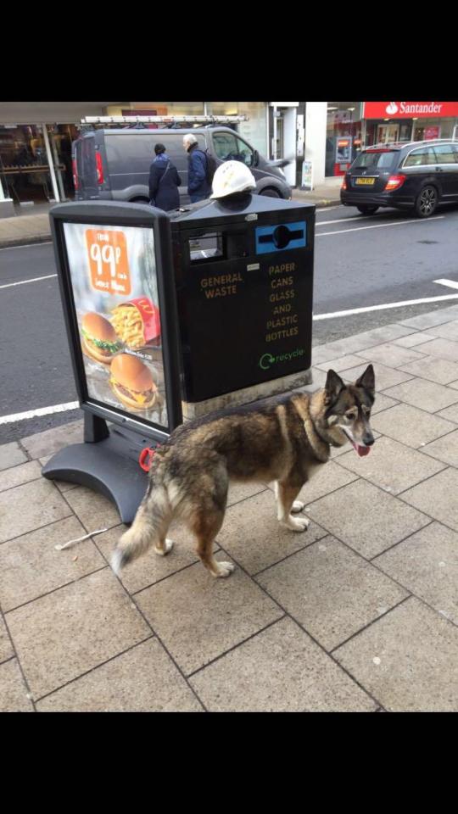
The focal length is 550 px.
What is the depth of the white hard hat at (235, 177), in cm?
354.1
